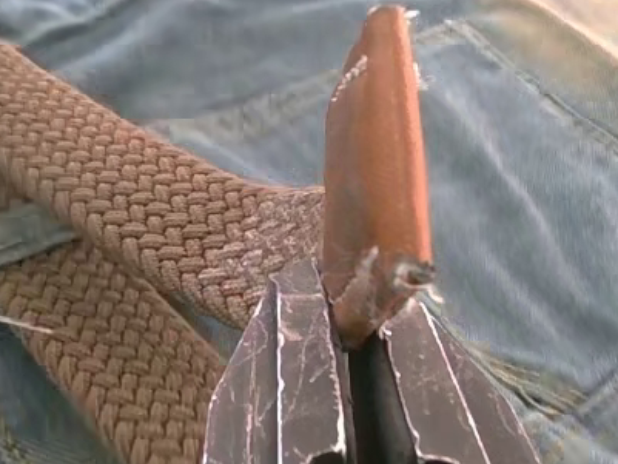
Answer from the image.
[INFO] the spot at 97,14 camera depth: 20.5cm
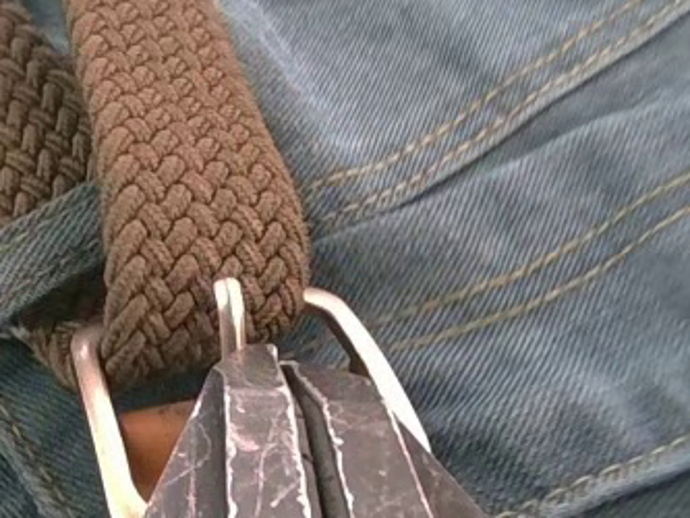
[INFO] the spot at 320,450 camera depth: 7.3cm
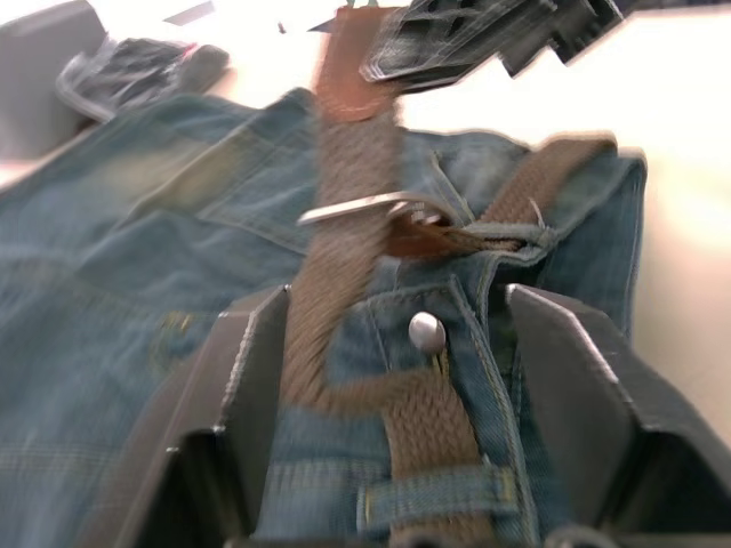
[INFO] the spot at 512,380 camera depth: 16.3cm
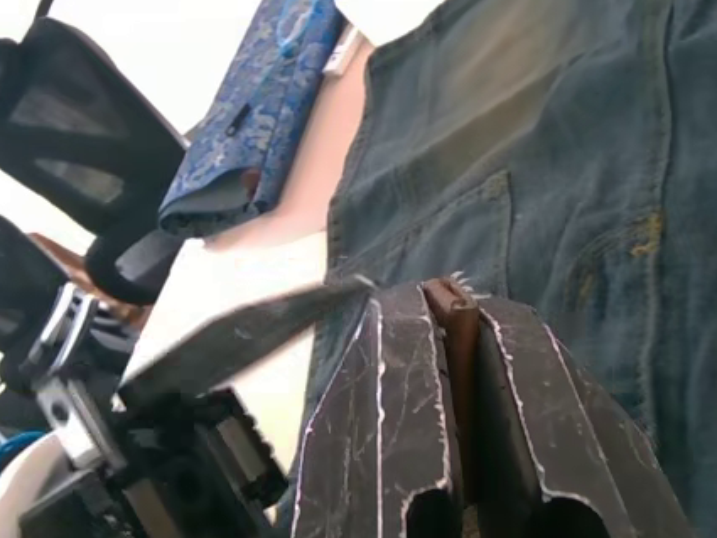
[INFO] the spot at 78,46 camera depth: 105.0cm
